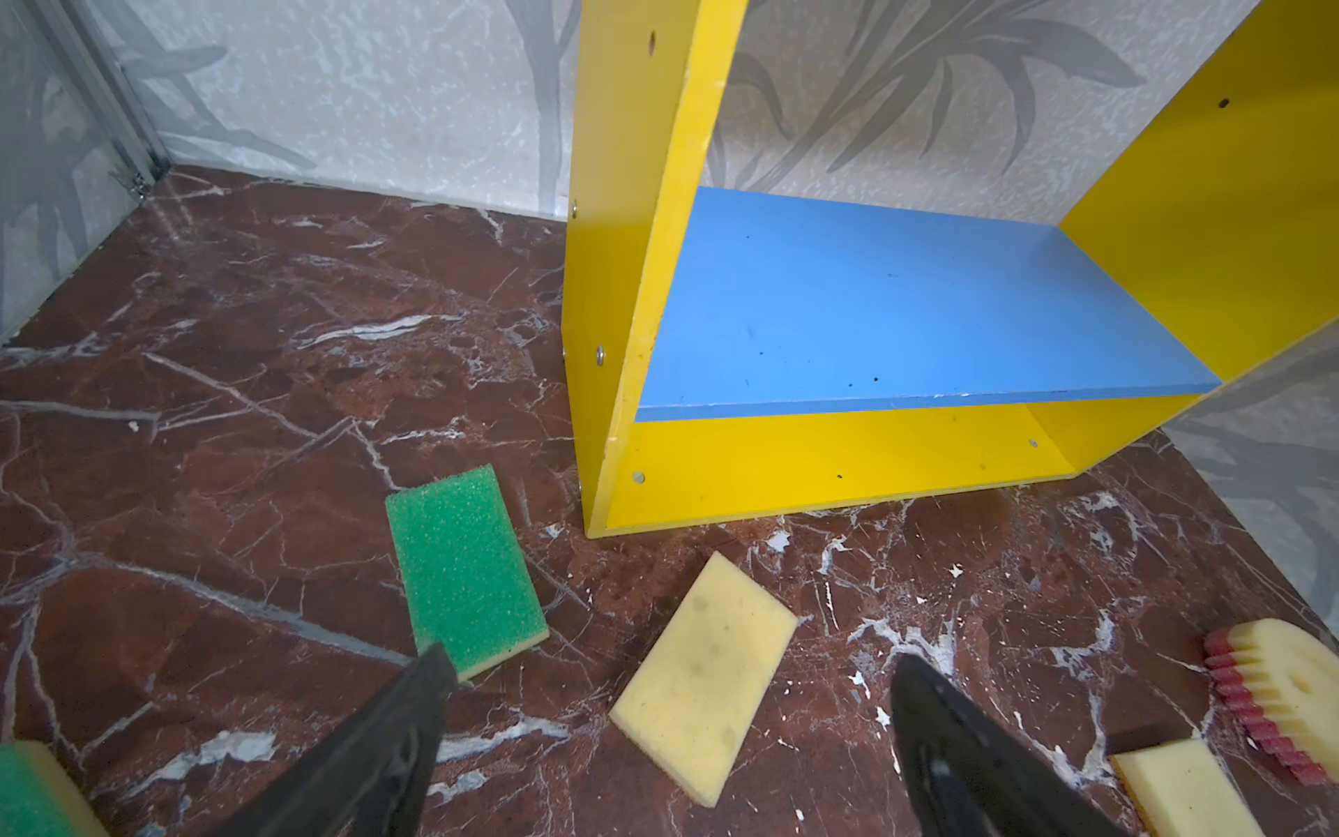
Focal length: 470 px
Edge to edge, the pale yellow sponge at x=685, y=707 spans 7 cm.
The real-world distance between the pale yellow sponge at x=685, y=707 and the blue board at x=834, y=306 is approximately 25 cm.
The image puts the pale yellow sponge at x=685, y=707 at a depth of 27 cm.
